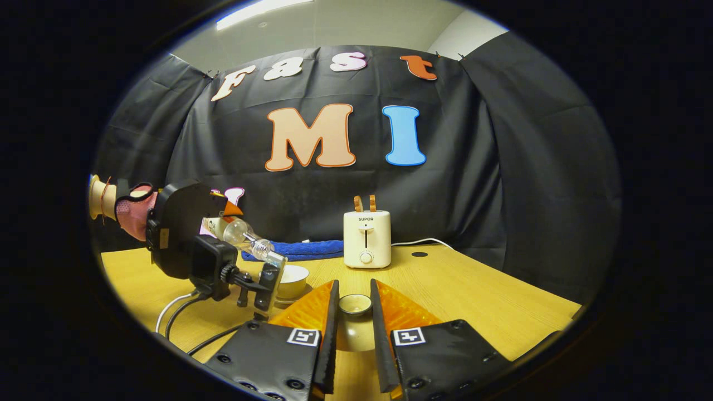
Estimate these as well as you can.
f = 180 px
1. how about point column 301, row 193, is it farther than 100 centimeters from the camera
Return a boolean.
False
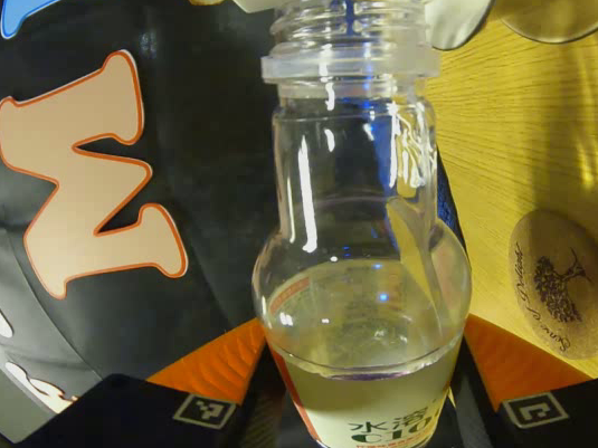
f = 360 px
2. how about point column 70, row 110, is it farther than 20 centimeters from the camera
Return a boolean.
True
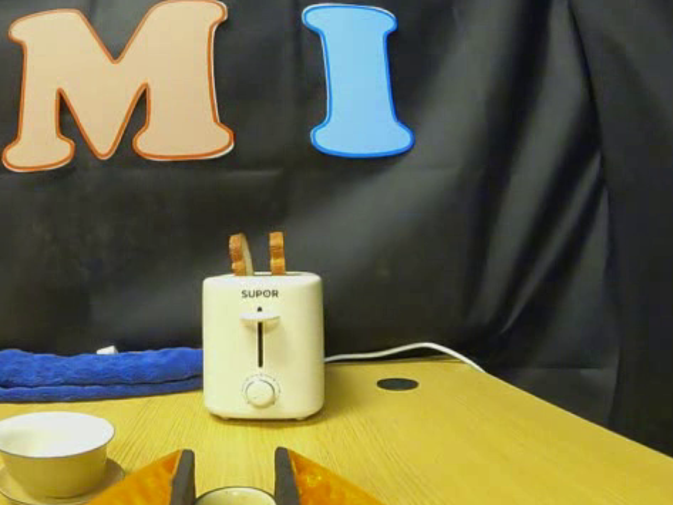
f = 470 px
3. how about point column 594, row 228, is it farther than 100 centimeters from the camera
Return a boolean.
False
